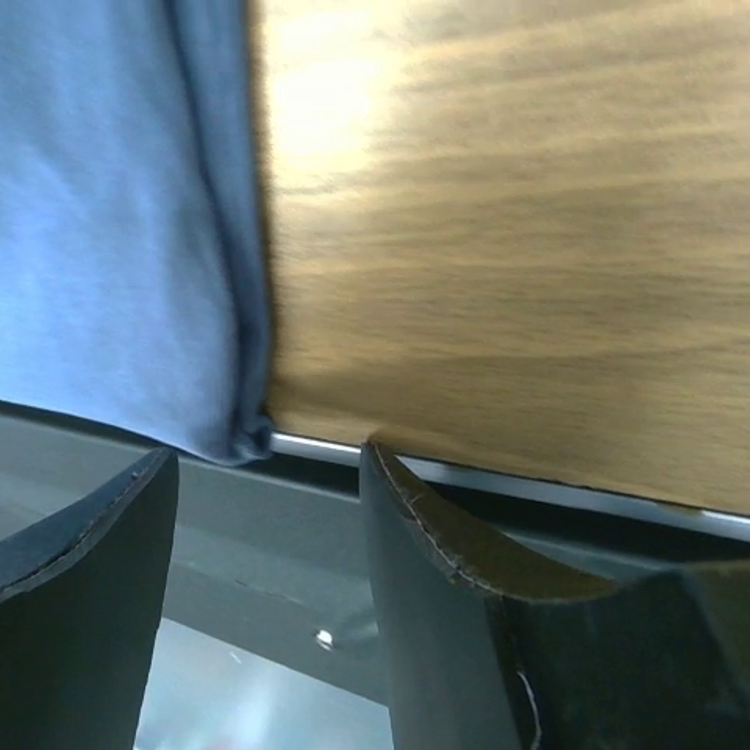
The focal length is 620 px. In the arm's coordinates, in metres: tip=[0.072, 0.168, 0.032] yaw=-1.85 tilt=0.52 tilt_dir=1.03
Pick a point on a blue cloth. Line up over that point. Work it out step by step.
Blue cloth: at (24, 211)
Spot straight below the gripper: (295, 421)
Error right in the picture ≈ -0.058 m
Error up in the picture ≈ 0.053 m
Picture right, in the arm's axes = (cos(yaw), sin(yaw)) = (cos(-1.85), sin(-1.85)) = (-0.276, -0.961)
Picture up, in the arm's axes = (-sin(yaw), cos(yaw)) = (0.961, -0.276)
Move = error right × picture right + error up × picture up = -0.058 × (-0.276, -0.961) + 0.053 × (0.961, -0.276) = (0.067, 0.041) m
Target = tip + move = (0.072, 0.168) + (0.067, 0.041) = (0.139, 0.209) m
Distance to move = √(0.067² + 0.041²) = 0.079 m
Lined up before moving (within 0.02 m)? 0.079 ≥ 0.02, so no
